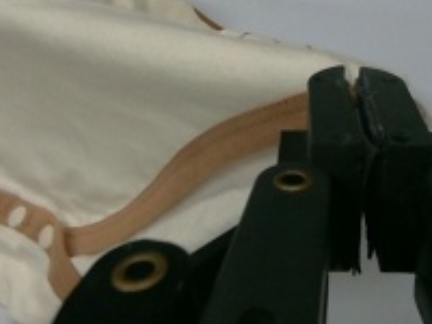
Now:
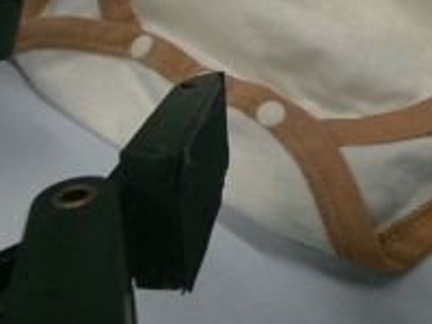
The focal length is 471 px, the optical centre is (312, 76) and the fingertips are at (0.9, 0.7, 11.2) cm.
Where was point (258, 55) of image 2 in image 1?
[46, 181]
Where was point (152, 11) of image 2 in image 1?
out of view
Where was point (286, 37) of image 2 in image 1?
[58, 163]
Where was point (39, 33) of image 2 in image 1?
out of view
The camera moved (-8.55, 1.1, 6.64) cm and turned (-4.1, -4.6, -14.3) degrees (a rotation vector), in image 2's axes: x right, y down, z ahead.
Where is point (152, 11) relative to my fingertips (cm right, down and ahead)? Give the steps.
Same point in image 1: out of view, so can't triangulate
Depth ≈ 17.0 cm
Right of the camera = (x − centre x) × depth ÷ focal length = (152 − 312) × 17.0 ÷ 471 = -5.8 cm
Down from the camera = (y − centre y) × depth ÷ focal length = (11 − 76) × 17.0 ÷ 471 = -2.3 cm
From the fingertips = (right, down, depth) − fingertips = (-5.8, -2.3, 17.0) − (0.9, 0.7, 11.2) = (-6.7, -3.0, 5.8) cm
Between the fingers? no
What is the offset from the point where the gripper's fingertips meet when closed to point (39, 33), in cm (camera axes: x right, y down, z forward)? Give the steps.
Same point in image 1: out of view, so can't triangulate
Depth ≈ 17.6 cm
Right of the camera = (x − centre x) × depth ÷ focal length = (39 − 312) × 17.6 ÷ 471 = -10.2 cm
Down from the camera = (y − centre y) × depth ÷ focal length = (33 − 76) × 17.6 ÷ 471 = -1.6 cm
From the fingertips = (right, down, depth) − fingertips = (-10.2, -1.6, 17.6) − (0.9, 0.7, 11.2) = (-11.1, -2.3, 6.4) cm
Between the fingers? no
